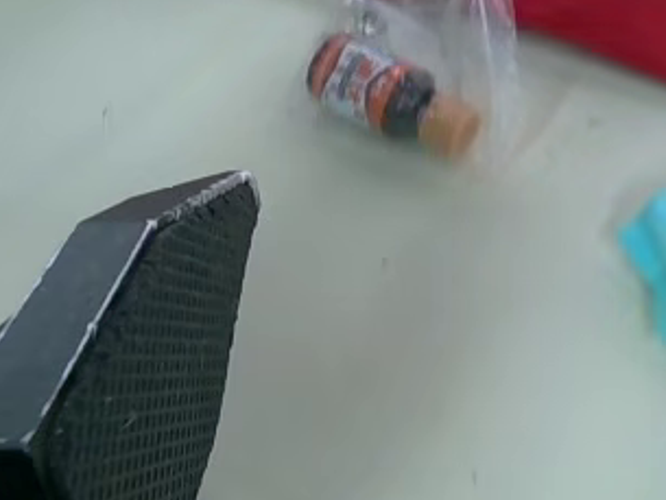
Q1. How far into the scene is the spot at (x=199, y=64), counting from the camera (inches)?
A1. 13 inches

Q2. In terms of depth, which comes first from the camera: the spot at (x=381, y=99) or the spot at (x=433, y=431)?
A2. the spot at (x=433, y=431)

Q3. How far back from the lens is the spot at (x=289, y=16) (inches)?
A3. 13 inches

